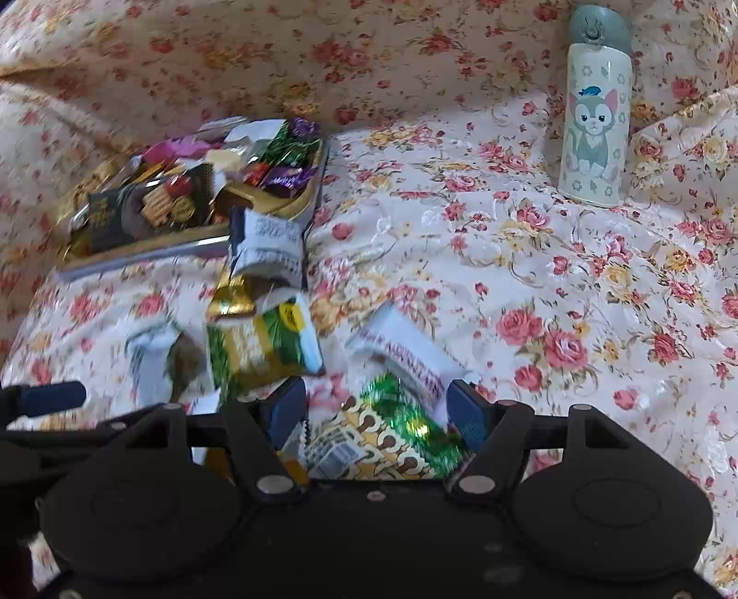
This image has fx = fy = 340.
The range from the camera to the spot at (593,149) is 23.9 centimetres.
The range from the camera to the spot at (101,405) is 17.3 centimetres.
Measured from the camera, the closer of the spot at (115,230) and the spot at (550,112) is the spot at (115,230).
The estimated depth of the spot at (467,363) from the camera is 18.1 centimetres.
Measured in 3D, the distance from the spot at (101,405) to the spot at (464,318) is 25.3 centimetres.
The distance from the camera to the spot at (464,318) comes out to 20.0 centimetres.
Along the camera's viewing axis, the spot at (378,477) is 14.4 centimetres out.
